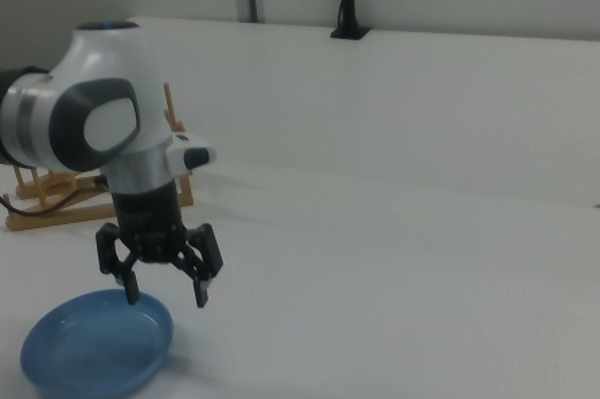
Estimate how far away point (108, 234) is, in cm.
97.2
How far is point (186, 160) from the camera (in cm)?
90.8
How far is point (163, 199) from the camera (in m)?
0.908
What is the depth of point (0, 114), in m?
0.804
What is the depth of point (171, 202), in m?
0.920
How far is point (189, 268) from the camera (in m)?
0.947
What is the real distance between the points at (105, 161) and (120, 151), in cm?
2.2
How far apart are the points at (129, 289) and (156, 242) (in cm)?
8.7
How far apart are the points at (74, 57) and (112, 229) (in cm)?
24.3
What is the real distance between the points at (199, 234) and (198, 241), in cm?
0.9
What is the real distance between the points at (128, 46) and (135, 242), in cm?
24.2
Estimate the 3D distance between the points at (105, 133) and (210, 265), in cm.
22.0
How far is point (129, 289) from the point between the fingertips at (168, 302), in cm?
5.0
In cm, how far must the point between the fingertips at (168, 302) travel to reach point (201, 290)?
5.5
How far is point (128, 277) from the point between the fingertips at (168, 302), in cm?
5.8
